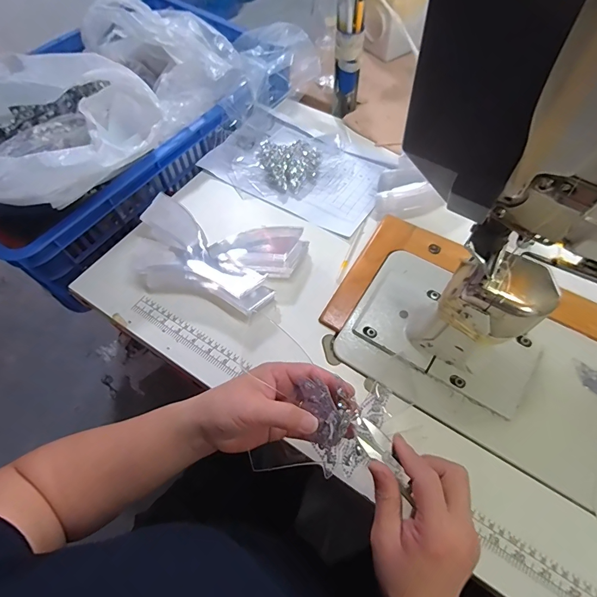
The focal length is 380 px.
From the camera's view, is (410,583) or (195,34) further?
(195,34)

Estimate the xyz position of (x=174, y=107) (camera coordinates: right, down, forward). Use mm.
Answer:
(-194, -300, 599)

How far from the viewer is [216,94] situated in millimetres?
628

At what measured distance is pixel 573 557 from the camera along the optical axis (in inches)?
14.46

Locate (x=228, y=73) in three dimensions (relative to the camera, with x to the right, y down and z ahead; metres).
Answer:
(-0.116, -0.370, 0.628)

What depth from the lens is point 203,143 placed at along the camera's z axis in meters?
0.656

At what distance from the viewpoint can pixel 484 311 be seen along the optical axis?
1.043ft

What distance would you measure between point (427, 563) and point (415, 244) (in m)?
0.375

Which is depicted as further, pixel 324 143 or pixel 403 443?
pixel 324 143

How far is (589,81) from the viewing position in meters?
0.134

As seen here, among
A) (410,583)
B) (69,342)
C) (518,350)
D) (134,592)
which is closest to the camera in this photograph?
(134,592)

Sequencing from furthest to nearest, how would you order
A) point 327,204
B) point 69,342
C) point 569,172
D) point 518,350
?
1. point 69,342
2. point 327,204
3. point 518,350
4. point 569,172

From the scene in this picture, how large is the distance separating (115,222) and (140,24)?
1.349 ft

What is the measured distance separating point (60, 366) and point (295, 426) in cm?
122.3

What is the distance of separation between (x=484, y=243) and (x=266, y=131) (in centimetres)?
53.1

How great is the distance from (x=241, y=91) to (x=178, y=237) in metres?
0.302

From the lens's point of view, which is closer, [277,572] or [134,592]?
[134,592]

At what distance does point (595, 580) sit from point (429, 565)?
0.225m

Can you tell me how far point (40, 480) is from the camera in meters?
0.331

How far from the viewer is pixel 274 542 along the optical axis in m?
0.515

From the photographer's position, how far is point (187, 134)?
0.610 metres

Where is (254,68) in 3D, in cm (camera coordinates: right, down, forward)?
(-7.5, -39.2, 65.1)

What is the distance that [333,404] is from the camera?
321 mm
